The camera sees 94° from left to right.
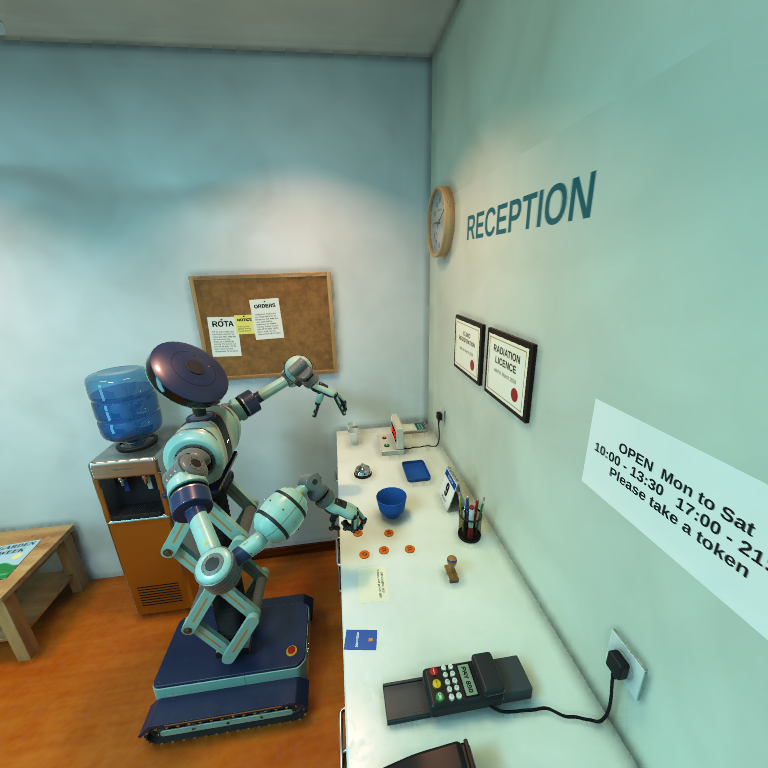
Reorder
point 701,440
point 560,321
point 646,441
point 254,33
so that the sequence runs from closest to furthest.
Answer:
point 701,440 → point 646,441 → point 560,321 → point 254,33

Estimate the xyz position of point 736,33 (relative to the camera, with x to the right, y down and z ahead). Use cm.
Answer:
(44.7, -44.4, 45.4)

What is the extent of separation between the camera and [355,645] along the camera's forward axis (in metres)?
0.941

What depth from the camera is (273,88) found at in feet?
5.266

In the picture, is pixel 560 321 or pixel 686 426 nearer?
pixel 686 426

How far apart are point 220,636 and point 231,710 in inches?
10.59

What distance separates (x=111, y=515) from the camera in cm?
179.7

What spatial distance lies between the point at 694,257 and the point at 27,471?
2917 mm

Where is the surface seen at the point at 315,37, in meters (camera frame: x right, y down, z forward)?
(-0.283, -1.433, 1.480)

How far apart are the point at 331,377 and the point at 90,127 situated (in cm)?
153.9

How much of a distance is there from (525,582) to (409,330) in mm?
1337

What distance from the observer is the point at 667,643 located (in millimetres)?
619

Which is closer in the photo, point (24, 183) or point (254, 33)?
point (254, 33)

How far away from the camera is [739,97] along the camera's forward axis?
0.456m

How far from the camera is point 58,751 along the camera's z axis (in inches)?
56.95

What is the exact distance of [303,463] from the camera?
7.236 feet

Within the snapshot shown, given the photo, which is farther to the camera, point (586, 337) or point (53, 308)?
point (53, 308)

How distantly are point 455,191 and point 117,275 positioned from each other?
164.2 centimetres

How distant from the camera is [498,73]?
1.058m

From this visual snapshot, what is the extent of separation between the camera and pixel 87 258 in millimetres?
1709

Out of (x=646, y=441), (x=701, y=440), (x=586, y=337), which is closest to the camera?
(x=701, y=440)

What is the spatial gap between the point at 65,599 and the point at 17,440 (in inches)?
39.19

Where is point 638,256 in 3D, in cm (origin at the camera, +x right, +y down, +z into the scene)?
(44.2, -22.1, 62.2)
